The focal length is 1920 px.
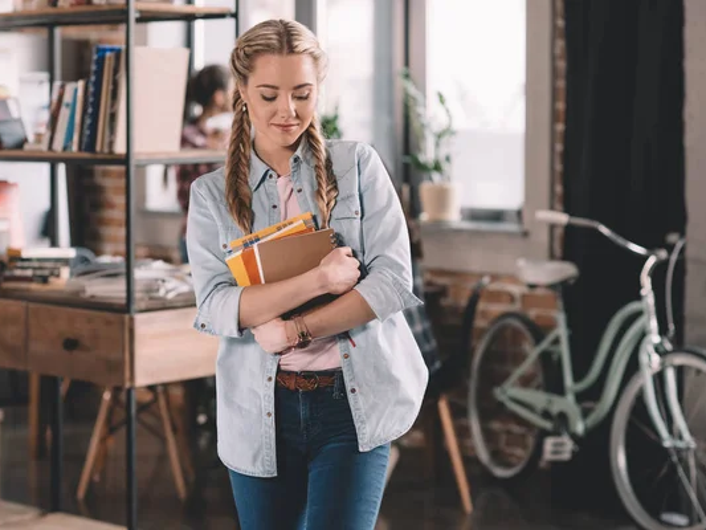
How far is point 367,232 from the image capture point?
10.3 feet

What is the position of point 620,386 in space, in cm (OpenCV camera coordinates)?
(95, 43, 677)

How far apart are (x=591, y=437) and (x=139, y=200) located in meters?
3.54

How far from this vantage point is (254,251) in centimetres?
306

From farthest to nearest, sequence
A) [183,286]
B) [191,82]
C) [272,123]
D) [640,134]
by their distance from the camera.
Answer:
[191,82], [640,134], [183,286], [272,123]

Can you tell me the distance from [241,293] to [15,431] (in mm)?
5489

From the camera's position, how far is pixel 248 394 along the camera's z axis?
10.2ft

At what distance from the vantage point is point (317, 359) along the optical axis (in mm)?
3094

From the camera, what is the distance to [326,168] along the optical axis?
3.14 metres

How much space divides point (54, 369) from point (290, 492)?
237 centimetres

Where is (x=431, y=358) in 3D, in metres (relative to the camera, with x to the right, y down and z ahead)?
(0.26, 0.31, 6.42)

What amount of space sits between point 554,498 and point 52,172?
2.10m

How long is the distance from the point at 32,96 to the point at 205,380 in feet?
5.65

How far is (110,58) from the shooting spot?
5.28m

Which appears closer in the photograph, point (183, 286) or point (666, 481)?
point (183, 286)

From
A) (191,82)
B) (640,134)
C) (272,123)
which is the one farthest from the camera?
(191,82)

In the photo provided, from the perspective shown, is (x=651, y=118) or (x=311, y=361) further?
(x=651, y=118)

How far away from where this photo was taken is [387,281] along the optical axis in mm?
3065

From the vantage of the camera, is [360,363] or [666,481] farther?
[666,481]

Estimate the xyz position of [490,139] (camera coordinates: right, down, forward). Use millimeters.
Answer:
(552, -502, 7686)

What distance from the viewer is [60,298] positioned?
17.9ft

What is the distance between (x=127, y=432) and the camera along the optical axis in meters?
5.18

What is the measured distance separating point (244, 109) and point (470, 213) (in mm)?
4661
